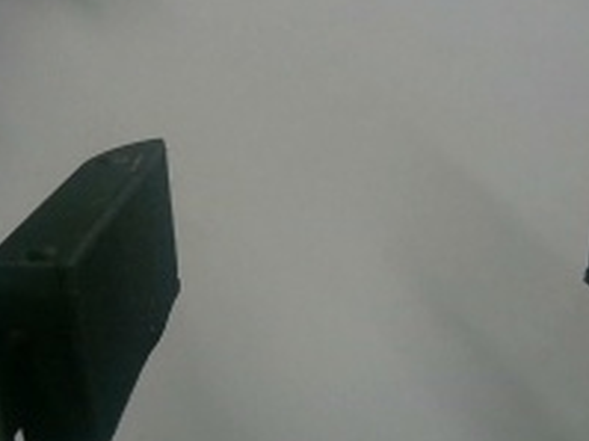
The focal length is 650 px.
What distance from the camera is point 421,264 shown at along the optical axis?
0.180m

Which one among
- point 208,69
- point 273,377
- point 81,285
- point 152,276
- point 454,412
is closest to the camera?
point 81,285

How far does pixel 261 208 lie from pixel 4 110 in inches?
5.13

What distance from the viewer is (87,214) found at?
0.272ft

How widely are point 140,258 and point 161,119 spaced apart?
0.155m

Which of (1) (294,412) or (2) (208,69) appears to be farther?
(2) (208,69)

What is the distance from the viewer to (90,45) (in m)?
0.271

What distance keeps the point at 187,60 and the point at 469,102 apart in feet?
0.362

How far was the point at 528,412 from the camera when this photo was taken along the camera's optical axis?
0.503 ft

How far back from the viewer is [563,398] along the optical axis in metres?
0.152

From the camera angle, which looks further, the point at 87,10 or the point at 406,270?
the point at 87,10

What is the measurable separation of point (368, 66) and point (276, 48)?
0.124ft

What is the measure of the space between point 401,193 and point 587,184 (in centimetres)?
5.3

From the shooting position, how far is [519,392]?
0.156 meters

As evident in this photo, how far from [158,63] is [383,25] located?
8.9cm

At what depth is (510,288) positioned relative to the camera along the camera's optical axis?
6.63 inches

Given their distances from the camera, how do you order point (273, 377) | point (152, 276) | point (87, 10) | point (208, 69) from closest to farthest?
point (152, 276), point (273, 377), point (208, 69), point (87, 10)

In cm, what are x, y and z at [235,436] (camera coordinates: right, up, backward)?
(-1.5, -5.7, -17.5)

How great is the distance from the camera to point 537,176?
181mm

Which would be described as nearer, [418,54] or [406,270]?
[406,270]

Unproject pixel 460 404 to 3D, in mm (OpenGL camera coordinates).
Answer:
(41, -46, -160)

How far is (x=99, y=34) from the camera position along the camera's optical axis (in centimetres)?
27.2

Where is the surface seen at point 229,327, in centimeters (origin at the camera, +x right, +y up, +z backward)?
(-1.9, -3.1, -19.1)
